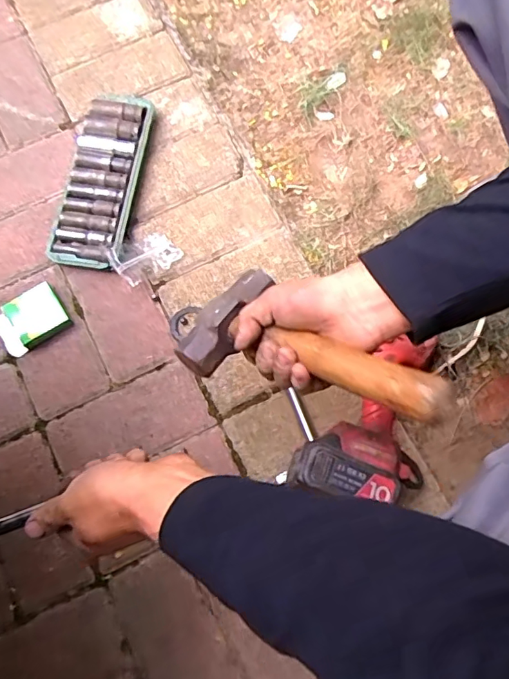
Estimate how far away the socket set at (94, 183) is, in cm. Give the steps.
Edges: (125, 96), (79, 268)
Physical size across the line of sight ≈ 25.0 cm
Size in pixels = √((125 - 79)² + (268 - 96)²) = 178 px
Focal length ≈ 510 px
Depth = focal length · physical size / size in pixels = 510 · 25.0 / 178 = 71.6 cm
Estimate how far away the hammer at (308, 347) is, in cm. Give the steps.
Edges: (220, 294), (433, 421)
Physical size across the line of sight ≈ 20.3 cm
Size in pixels = √((433 - 220)² + (421 - 294)²) = 248 px
Depth = focal length · physical size / size in pixels = 510 · 20.3 / 248 = 41.7 cm
